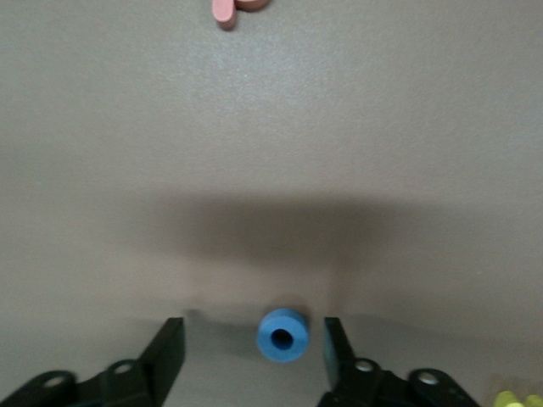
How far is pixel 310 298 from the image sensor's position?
0.16 metres

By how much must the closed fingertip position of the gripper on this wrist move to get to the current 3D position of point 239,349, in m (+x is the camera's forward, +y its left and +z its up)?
(0.005, 0.007, -0.011)

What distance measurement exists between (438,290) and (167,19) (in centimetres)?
17.7

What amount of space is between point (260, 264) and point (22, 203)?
0.394 feet

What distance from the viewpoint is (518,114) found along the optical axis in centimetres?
14.4

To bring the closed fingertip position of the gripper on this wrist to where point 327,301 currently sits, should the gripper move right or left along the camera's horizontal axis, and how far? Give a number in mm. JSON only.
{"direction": "right", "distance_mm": 37}

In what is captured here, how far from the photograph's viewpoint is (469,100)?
144 millimetres

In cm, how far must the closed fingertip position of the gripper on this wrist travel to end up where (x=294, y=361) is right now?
2.8

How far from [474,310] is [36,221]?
221 mm

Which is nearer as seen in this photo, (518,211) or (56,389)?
(56,389)

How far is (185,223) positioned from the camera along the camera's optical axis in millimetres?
158

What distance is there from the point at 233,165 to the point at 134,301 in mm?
86

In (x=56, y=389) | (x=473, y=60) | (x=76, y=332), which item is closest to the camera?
(x=56, y=389)

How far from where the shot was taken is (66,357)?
17.3 cm

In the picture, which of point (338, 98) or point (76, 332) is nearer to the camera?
point (338, 98)

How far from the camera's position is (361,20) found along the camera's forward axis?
0.458 ft

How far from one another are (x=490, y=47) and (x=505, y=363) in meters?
0.15

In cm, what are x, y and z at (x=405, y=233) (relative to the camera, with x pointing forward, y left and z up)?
(15.5, -6.2, -1.3)

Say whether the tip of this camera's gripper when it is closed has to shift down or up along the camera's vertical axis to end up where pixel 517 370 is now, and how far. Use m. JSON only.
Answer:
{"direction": "down", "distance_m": 0.021}

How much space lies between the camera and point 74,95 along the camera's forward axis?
0.15m

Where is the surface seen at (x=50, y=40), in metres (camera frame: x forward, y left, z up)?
(0.145, 0.100, 0.074)

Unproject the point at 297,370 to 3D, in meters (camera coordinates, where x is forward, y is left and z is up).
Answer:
(0.170, -0.012, -0.085)

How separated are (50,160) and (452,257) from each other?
19.7 cm

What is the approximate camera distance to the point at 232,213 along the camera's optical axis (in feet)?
0.51

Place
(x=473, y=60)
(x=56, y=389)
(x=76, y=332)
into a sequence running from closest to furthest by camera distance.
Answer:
(x=56, y=389) → (x=473, y=60) → (x=76, y=332)

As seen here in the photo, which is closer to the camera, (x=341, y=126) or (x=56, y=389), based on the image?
(x=56, y=389)

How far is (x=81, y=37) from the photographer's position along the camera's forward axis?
14.5 centimetres
